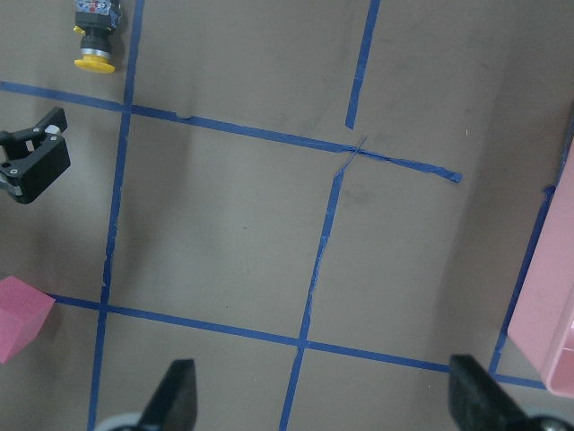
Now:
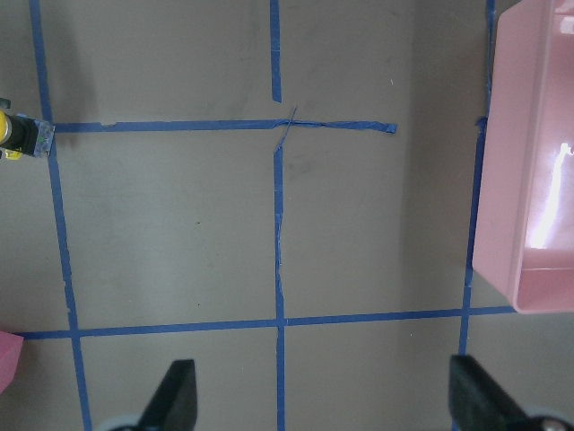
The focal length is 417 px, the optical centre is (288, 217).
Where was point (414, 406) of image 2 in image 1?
out of view
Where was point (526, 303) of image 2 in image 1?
[561, 384]
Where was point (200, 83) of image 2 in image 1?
[279, 95]
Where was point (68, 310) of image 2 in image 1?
[103, 284]
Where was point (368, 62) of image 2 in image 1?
[447, 108]
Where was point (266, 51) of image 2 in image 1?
[350, 78]
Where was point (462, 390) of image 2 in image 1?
on the gripper
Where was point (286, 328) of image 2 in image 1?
[306, 350]
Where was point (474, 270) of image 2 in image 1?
[509, 337]
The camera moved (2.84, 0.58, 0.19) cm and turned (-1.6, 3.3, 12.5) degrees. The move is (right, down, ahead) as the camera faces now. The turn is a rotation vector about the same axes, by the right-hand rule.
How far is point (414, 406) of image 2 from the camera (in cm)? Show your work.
Match in image 1: out of view, so can't triangulate
Depth by eye ≈ 55.2 cm
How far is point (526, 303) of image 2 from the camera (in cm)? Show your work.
Match in image 1: (561, 384)
Lens distortion: small
Corrected for the turn = (561, 384) rotated by (1.6, -3.3, -12.5) degrees = (553, 308)
Disparity in x = 553 − 526 = 27 px
Pixels from centre = 553 − 288 = 265 px
Depth = (focal length × move right − pixels from centre × move ahead) / disparity = (417 × 2.84 − 265 × 0.19) / 27 = (1184.28 − 50.35) / 27 = 1133.93 / 27 = 42.0 cm
